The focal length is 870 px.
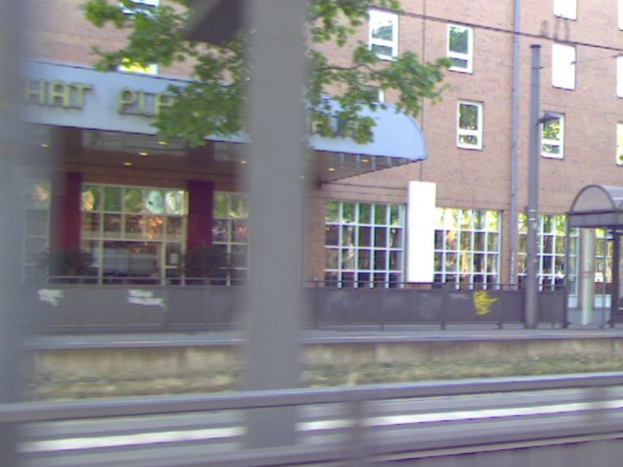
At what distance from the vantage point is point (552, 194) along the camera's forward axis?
111 feet

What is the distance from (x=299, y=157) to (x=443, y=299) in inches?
570

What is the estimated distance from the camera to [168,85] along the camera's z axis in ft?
59.2

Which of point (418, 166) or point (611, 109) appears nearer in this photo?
point (418, 166)

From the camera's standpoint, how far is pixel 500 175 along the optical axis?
1302 inches

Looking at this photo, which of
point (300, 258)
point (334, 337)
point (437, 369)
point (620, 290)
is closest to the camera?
point (300, 258)

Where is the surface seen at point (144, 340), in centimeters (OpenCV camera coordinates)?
(-233, 150, 1325)

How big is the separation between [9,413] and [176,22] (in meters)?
4.84

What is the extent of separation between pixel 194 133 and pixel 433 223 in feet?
46.6

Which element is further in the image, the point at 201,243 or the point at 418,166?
the point at 418,166

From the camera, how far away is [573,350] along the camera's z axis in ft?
49.7

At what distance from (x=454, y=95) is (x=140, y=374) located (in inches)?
903

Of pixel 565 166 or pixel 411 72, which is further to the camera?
pixel 565 166

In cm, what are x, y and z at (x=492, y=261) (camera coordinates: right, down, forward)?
(696, 102, 3299)

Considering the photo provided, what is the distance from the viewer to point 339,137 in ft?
74.9

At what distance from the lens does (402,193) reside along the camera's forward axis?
31.6 meters

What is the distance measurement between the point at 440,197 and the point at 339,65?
601 inches

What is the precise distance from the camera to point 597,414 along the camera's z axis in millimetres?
6769

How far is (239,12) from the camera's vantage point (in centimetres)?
434

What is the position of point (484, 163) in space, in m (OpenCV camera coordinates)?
(6.61, -2.59, 32.80)

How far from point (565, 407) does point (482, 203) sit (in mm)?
26530

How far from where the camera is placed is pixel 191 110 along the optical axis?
55.3ft

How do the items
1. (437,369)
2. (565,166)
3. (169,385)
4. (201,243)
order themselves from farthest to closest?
1. (565,166)
2. (201,243)
3. (437,369)
4. (169,385)
